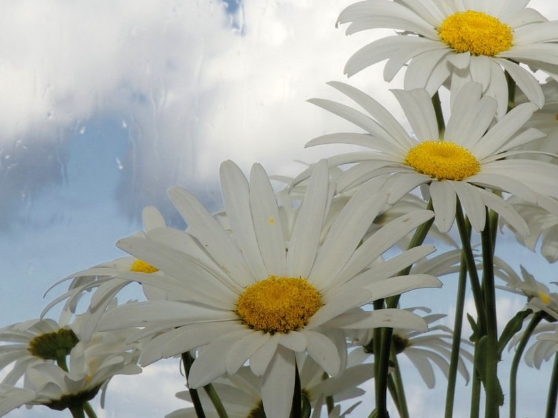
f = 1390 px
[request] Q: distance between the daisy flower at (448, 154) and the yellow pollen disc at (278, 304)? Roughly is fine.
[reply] 7 cm
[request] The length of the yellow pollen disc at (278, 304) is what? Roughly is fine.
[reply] 2 cm
